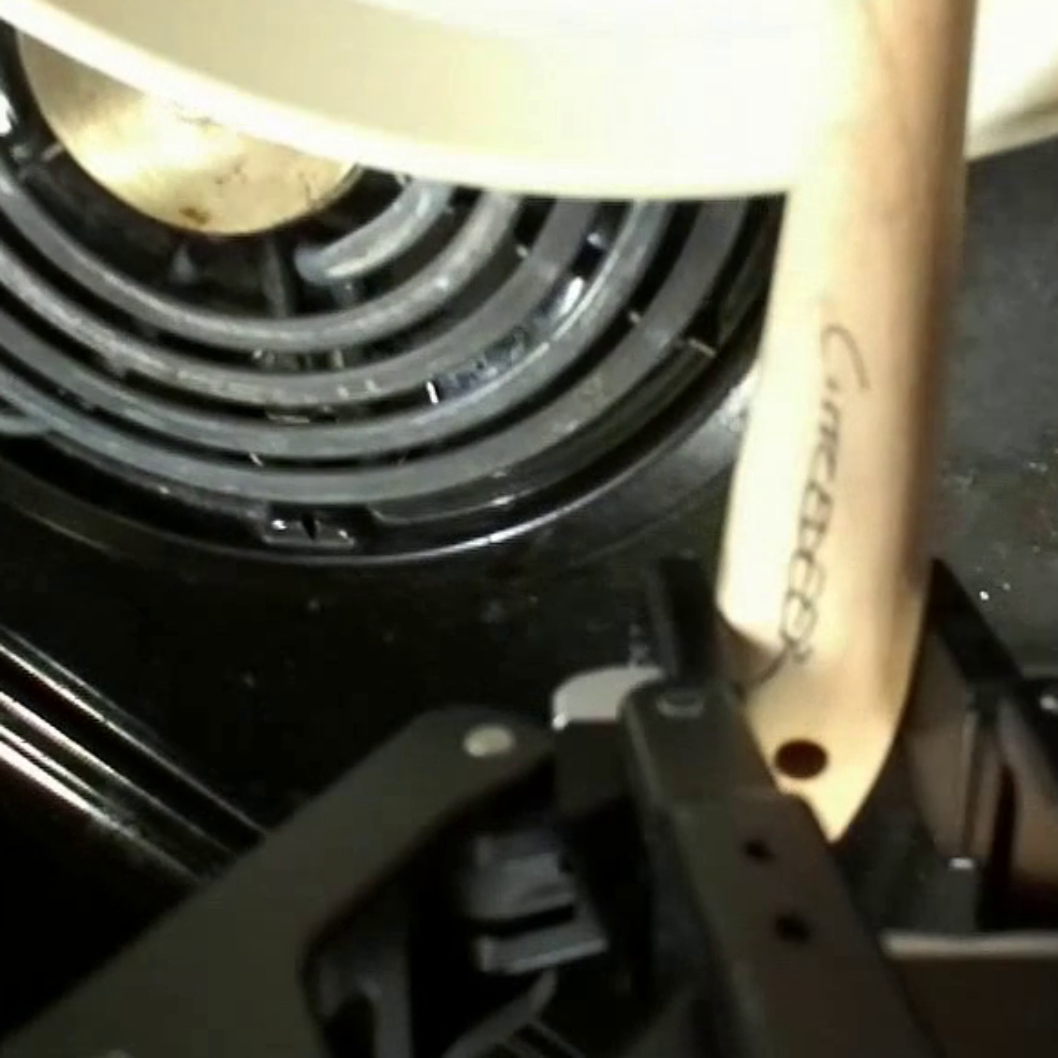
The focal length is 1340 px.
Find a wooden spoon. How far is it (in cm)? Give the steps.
Position in the image: (858, 408)
Opposite edges: (766, 336), (942, 355)
Size in pixels = √((942 - 766)² + (355 - 336)²) = 177 px
Real size ≈ 1.9 cm
Depth = focal length × real size / size in pixels = 1340 × 1.9 / 177 = 14.4 cm
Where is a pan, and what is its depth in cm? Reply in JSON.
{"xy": [485, 119], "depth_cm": 16.8}
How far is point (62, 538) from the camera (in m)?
0.300
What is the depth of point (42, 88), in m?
0.225
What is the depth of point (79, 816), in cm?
33.1
